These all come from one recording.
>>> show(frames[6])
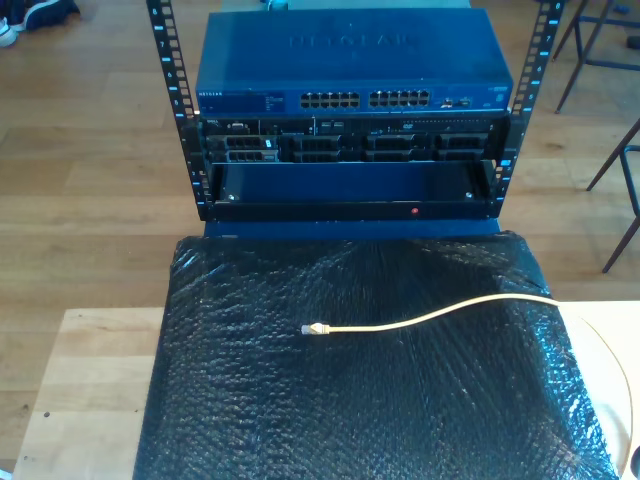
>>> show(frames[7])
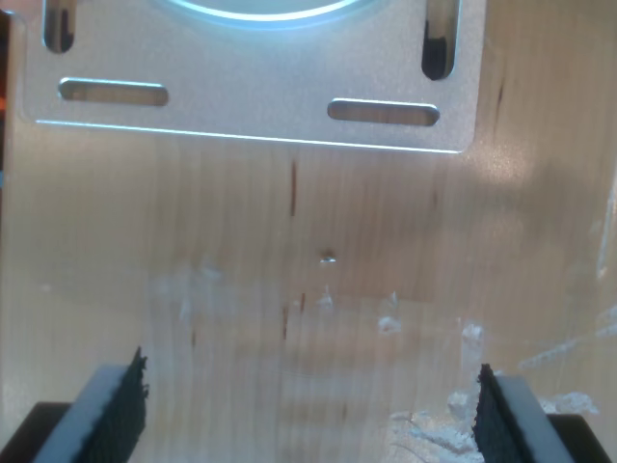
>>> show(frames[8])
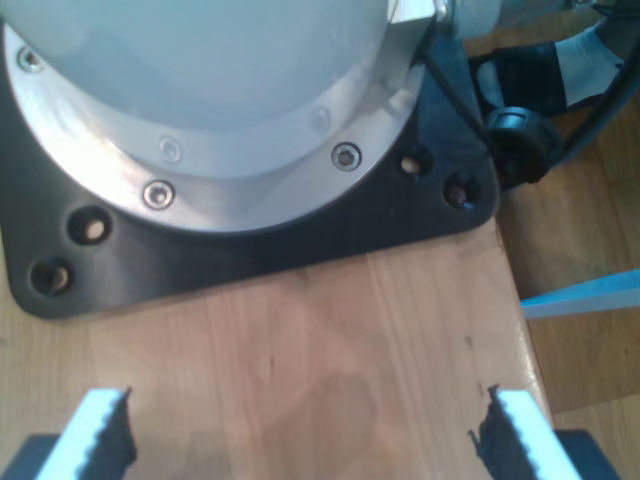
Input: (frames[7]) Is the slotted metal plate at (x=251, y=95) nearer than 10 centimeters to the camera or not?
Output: No.
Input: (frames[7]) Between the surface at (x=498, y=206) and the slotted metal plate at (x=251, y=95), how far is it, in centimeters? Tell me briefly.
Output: It's about 7.7 centimeters.
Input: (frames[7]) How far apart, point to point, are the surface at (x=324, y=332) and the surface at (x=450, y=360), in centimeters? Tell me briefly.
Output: Roughly 3.8 centimeters in a straight line.
